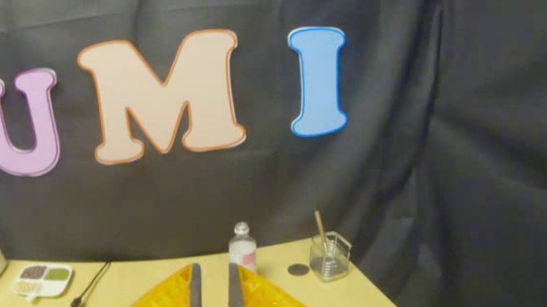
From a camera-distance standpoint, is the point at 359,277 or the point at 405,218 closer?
the point at 359,277

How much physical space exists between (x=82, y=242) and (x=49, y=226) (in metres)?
0.11

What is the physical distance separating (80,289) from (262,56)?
82.1 centimetres

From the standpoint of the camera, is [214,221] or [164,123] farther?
[214,221]

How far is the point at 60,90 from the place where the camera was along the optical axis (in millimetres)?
595

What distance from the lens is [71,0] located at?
546 millimetres

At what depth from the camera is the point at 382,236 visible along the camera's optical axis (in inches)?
39.60

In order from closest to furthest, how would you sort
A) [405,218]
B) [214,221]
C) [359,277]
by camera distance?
[359,277]
[214,221]
[405,218]

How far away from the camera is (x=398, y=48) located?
835mm

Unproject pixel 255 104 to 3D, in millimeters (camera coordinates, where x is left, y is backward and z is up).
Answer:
(43, -759, 136)

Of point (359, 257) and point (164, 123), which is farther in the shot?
point (359, 257)

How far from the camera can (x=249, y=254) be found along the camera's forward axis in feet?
2.16

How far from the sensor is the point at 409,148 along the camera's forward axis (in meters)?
0.95

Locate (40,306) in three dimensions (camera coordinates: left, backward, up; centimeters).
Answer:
(52.6, -50.6, -44.0)

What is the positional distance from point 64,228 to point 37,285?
0.20 metres

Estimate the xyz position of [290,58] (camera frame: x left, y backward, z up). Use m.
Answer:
(-0.049, -0.759, 0.269)

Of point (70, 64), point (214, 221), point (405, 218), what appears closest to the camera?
point (70, 64)

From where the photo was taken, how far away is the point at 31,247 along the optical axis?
655mm

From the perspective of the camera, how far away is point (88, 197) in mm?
687

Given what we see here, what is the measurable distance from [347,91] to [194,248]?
649 mm

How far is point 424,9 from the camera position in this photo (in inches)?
33.29

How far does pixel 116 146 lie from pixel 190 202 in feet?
0.83

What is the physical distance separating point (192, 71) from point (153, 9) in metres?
0.20
